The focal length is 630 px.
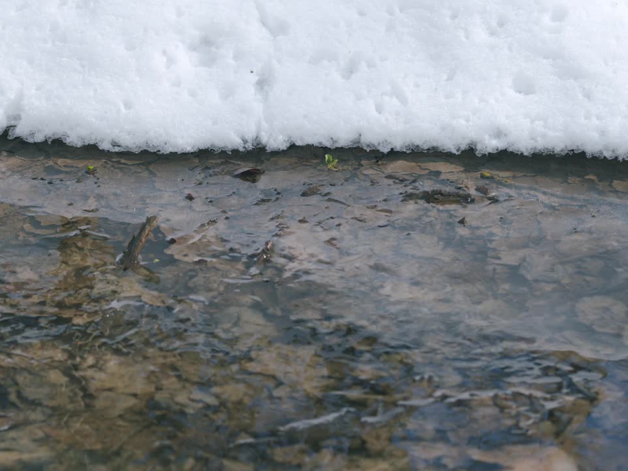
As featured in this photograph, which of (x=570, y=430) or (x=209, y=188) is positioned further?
(x=209, y=188)

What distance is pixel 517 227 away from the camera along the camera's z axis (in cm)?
356

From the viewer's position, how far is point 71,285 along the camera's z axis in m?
3.01

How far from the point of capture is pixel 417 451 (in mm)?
2355

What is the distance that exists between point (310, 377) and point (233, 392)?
33 centimetres

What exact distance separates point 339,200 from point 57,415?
6.48 ft

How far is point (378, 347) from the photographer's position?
2.80m

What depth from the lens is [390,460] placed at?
91.3 inches

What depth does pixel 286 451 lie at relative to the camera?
7.64ft

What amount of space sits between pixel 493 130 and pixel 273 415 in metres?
2.50

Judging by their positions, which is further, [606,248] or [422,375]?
[606,248]

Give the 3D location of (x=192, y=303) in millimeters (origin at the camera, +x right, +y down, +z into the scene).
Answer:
(-577, 325, 2967)

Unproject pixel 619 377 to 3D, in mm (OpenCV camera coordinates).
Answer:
(1283, 595, 2714)

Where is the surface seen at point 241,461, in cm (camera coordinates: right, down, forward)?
(-26, 82, 228)

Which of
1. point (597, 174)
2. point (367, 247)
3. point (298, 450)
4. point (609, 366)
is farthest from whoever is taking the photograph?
point (597, 174)

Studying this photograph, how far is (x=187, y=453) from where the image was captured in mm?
2296

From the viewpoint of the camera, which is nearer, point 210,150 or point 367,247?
point 367,247

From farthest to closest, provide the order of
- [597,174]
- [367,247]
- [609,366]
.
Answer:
[597,174] → [367,247] → [609,366]

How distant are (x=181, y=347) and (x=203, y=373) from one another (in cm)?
19

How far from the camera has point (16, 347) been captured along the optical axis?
268cm

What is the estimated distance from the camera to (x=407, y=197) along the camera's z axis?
3758 mm

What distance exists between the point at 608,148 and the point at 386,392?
2452 millimetres

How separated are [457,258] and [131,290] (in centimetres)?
168
